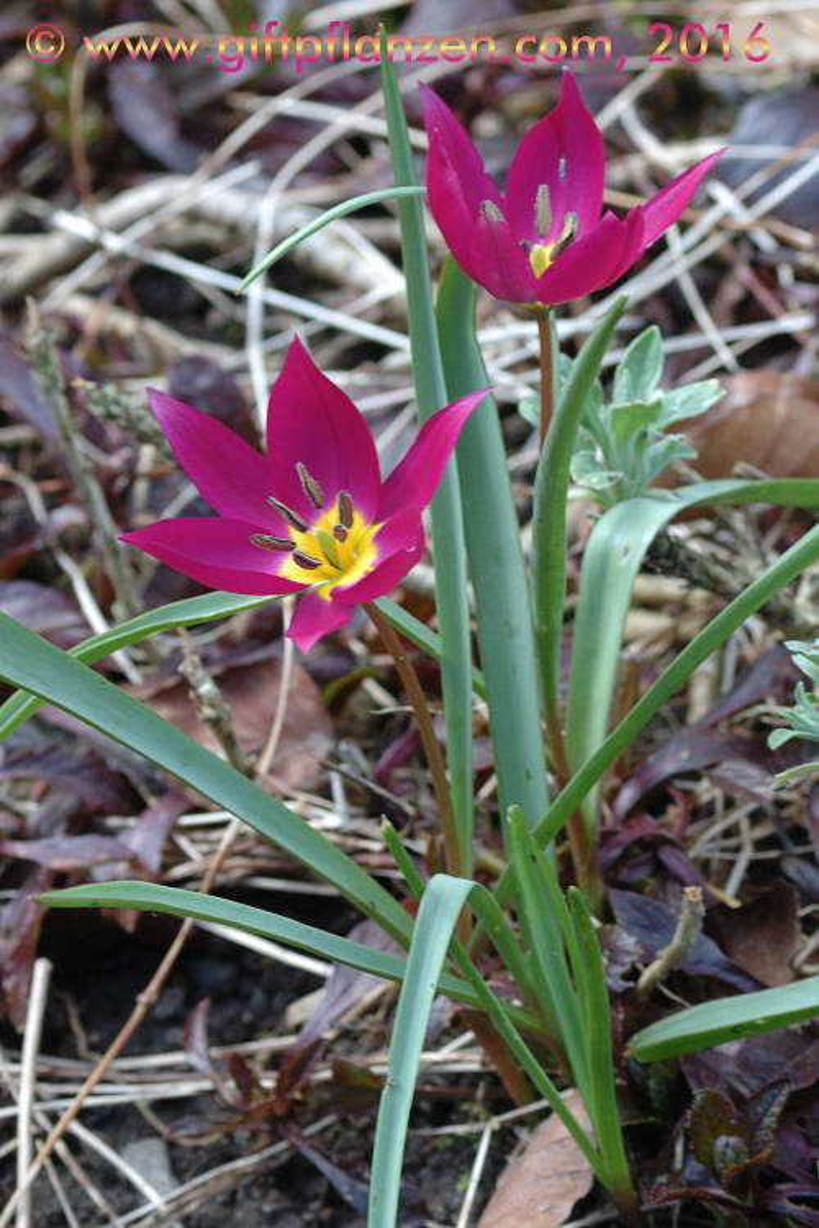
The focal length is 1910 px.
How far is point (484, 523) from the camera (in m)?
0.399
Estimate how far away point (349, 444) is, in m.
0.381
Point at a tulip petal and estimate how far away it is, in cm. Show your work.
Pixel: (454, 180)
Opposite edges: (426, 85), (475, 280)
Span in the image = sqrt((475 - 426)**2 + (280 - 85)**2) = 201 px
True span ~ 3.8 cm
Distance from the camera = focal length * true span / span in the image = 1910 * 3.8 / 201 = 36.1 cm
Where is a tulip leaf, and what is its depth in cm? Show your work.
Pixel: (446, 488)
Opposite edges: (387, 49), (466, 875)
Span in the image = sqrt((466 - 387)**2 + (875 - 49)**2) = 830 px
True span ~ 16.9 cm
Distance from the camera = focal length * true span / span in the image = 1910 * 16.9 / 830 = 38.9 cm
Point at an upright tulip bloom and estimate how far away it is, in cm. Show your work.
Pixel: (302, 498)
Opposite edges: (125, 534), (436, 485)
Span in the image = sqrt((436 - 125)**2 + (534 - 485)**2) = 315 px
True span ~ 6.2 cm
Distance from the camera = focal length * true span / span in the image = 1910 * 6.2 / 315 = 37.6 cm
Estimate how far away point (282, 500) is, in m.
0.386
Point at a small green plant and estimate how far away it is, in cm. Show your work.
Pixel: (636, 424)
Opposite edges: (595, 501), (659, 329)
Span in the image = sqrt((659 - 595)**2 + (501 - 329)**2) = 184 px
True span ~ 4.2 cm
Distance from the camera = focal length * true span / span in the image = 1910 * 4.2 / 184 = 43.6 cm
